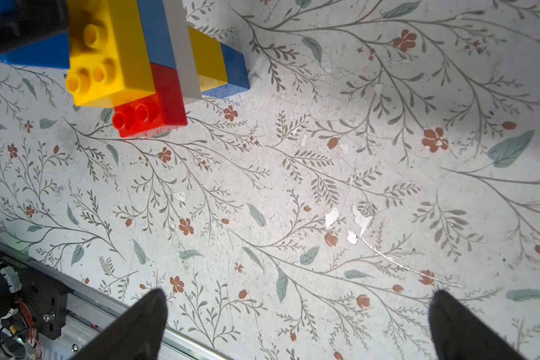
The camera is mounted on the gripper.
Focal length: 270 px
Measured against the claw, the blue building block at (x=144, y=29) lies left.
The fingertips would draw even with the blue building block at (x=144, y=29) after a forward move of 0.087 m.
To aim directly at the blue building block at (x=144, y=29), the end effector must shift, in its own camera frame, up.
